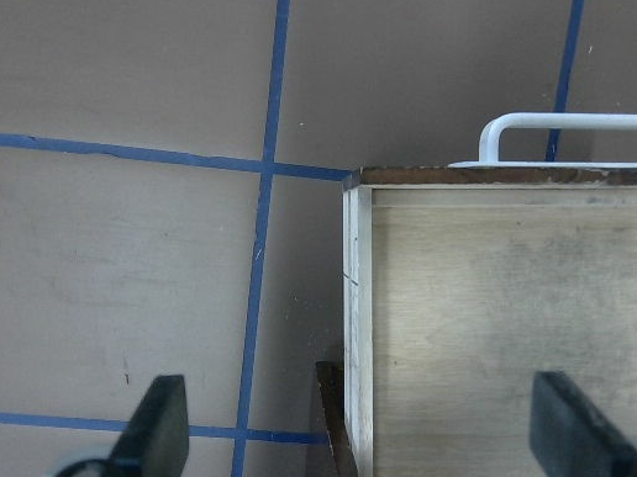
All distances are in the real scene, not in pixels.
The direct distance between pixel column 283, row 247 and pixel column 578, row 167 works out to 24 centimeters.
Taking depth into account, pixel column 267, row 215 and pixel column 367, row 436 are 21 centimeters apart.
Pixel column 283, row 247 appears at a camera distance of 49 centimeters.
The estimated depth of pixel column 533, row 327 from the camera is 39 centimeters.
